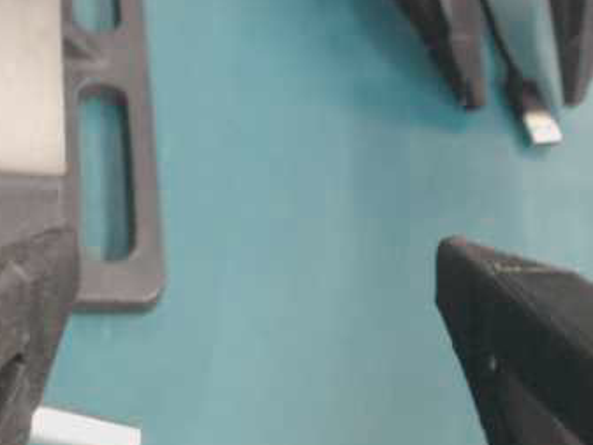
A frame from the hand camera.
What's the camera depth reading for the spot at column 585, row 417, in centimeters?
about 11.8 cm
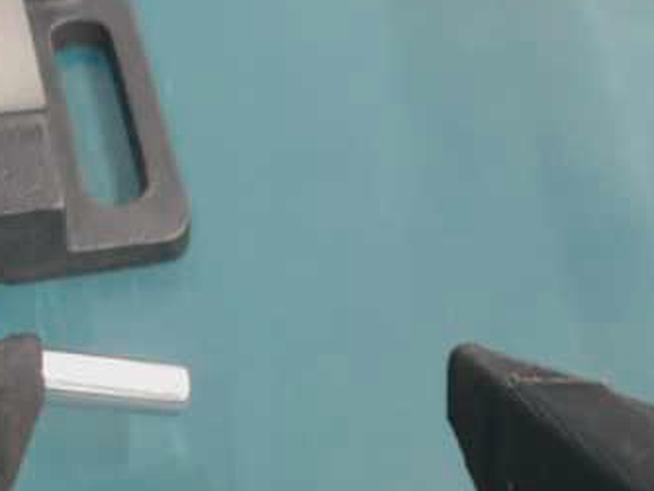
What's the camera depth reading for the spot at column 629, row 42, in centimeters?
about 40.7 cm
